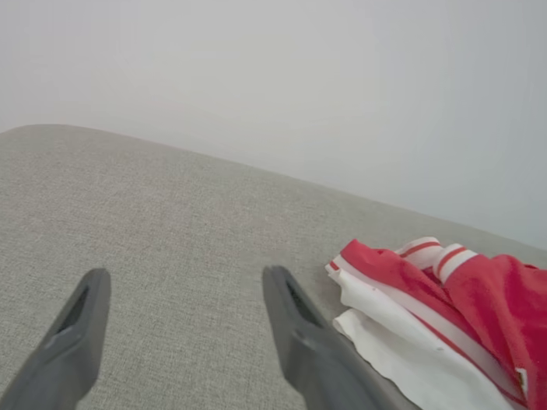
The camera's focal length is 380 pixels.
Query: Range to the garment at column 510, row 325?
Result: 0.238 meters
Query: Tell me how far it is between the surface at column 385, row 360 and the garment at column 510, row 325.
Result: 0.072 meters
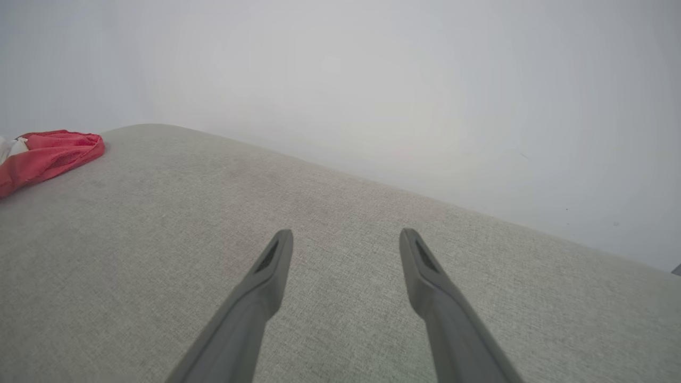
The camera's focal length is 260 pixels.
Query: Range to the pale wall at column 372, row 80?
Result: 0.415 meters
Query: Tell me how far it is between the pale wall at column 372, row 80 and the surface at column 489, row 293.
Result: 0.338 meters
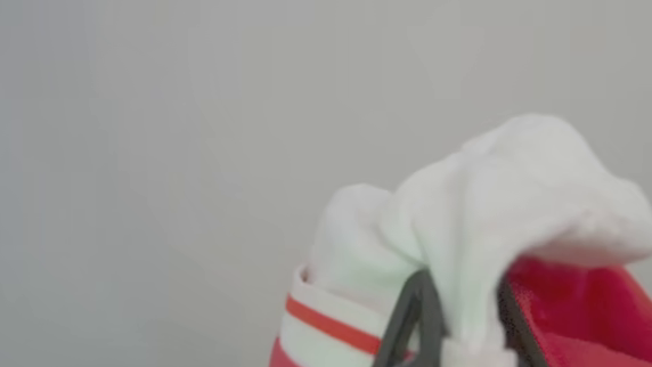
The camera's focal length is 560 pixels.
Query: Range to the surface at column 282, row 10?
Result: 0.487 meters
Query: Tell me how far it is between the surface at column 114, row 42 and the surface at column 219, row 95.
Result: 0.105 meters
